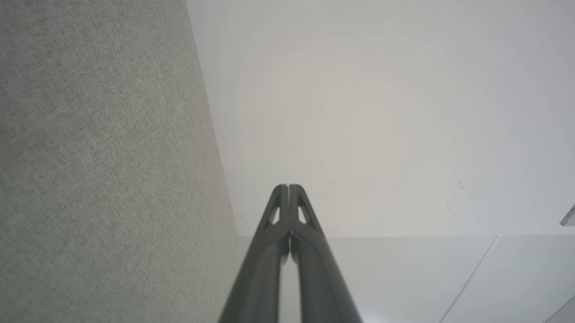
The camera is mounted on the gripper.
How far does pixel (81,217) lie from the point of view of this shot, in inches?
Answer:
5.9 inches
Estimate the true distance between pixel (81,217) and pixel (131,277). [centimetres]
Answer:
6.6 centimetres
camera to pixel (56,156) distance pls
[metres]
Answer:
0.135 metres
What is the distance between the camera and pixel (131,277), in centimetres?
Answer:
18.8 centimetres
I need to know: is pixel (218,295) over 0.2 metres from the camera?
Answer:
Yes
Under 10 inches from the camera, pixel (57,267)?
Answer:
Yes
